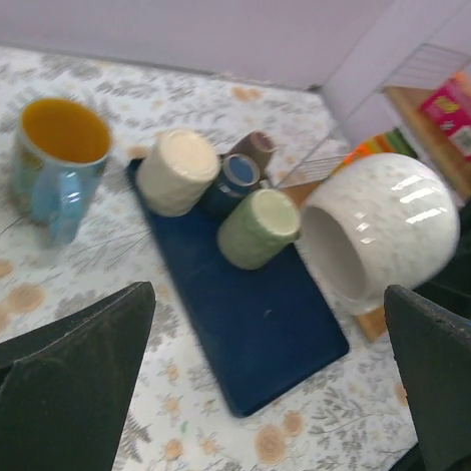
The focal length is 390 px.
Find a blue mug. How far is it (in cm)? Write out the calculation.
Location: (62, 140)
Edges: (39, 223), (74, 102)
Apparent size = √((74 - 39)² + (223 - 102)²) = 126 px
True size ≈ 13.2 cm
Depth = focal length · true size / apparent size = 390 · 13.2 / 126 = 40.9 cm
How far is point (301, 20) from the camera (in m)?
0.742
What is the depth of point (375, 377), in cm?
59.4
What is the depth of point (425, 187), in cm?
24.8
